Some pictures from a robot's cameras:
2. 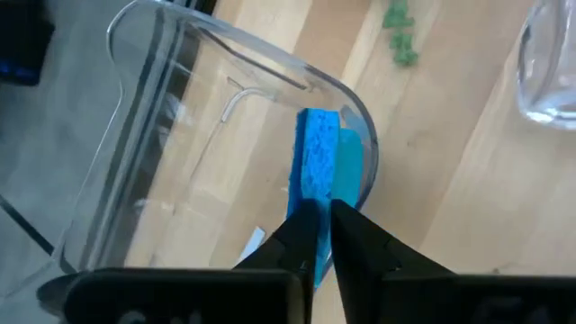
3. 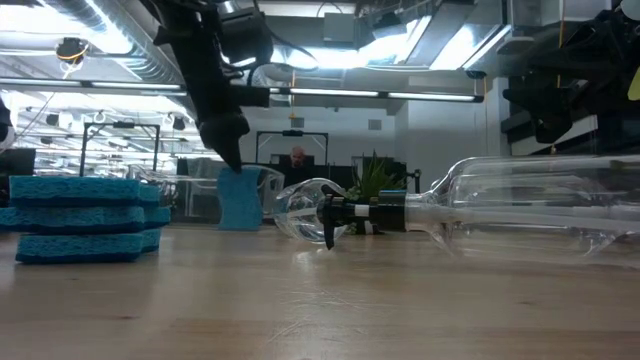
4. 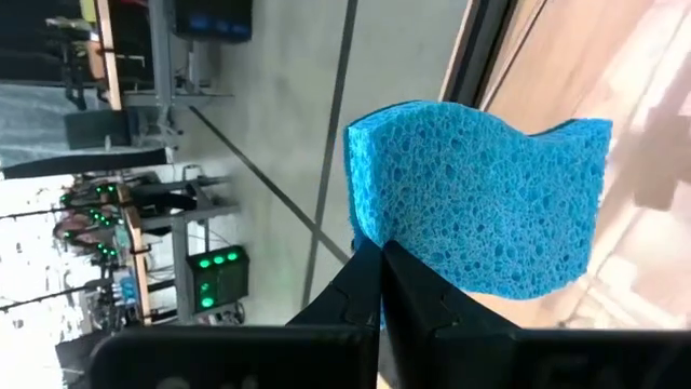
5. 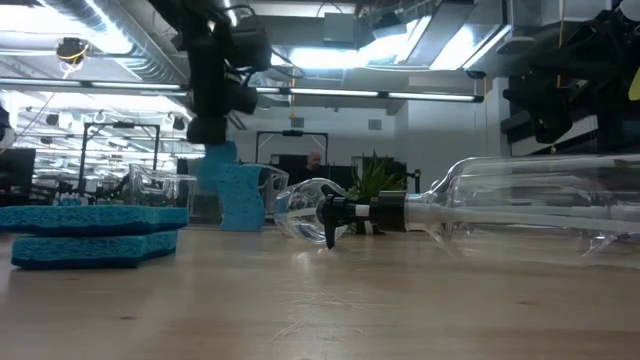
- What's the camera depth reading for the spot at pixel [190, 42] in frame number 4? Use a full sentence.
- The spot at pixel [190, 42] in frame number 4 sits 107.8 inches from the camera.
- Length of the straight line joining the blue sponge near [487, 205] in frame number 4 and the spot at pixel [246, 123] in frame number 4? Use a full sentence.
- The direct distance between the blue sponge near [487, 205] in frame number 4 and the spot at pixel [246, 123] in frame number 4 works out to 116.6 inches.
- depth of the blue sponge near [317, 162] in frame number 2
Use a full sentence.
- The estimated depth of the blue sponge near [317, 162] in frame number 2 from the camera is 4.4 inches.
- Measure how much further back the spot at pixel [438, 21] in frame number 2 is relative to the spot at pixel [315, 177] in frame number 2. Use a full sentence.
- The spot at pixel [438, 21] in frame number 2 sits deeper in the scene than the spot at pixel [315, 177] in frame number 2, by 3.4 inches.
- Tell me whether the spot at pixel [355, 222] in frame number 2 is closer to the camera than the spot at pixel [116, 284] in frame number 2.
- Nope
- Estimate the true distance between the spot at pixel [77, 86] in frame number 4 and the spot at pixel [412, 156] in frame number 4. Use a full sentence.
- distance from the spot at pixel [77, 86] in frame number 4 to the spot at pixel [412, 156] in frame number 4 is roughly 136.4 inches
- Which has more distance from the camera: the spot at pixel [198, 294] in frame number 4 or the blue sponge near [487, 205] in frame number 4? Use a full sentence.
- Between the blue sponge near [487, 205] in frame number 4 and the spot at pixel [198, 294] in frame number 4, the object deeper in the scene is the spot at pixel [198, 294] in frame number 4.
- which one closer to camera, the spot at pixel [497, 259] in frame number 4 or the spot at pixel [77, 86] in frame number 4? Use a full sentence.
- In the comparison between the spot at pixel [497, 259] in frame number 4 and the spot at pixel [77, 86] in frame number 4, the closer to the camera is the spot at pixel [497, 259] in frame number 4.
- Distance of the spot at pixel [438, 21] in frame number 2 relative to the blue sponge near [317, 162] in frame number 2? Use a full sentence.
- From the blue sponge near [317, 162] in frame number 2 to the spot at pixel [438, 21] in frame number 2 it is 6.3 inches.
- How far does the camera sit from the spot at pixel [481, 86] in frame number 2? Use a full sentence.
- Along the camera's viewing axis, the spot at pixel [481, 86] in frame number 2 is 7.2 inches out.
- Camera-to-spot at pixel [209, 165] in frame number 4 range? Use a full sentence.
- The distance from the camera to the spot at pixel [209, 165] in frame number 4 is 150.9 inches.
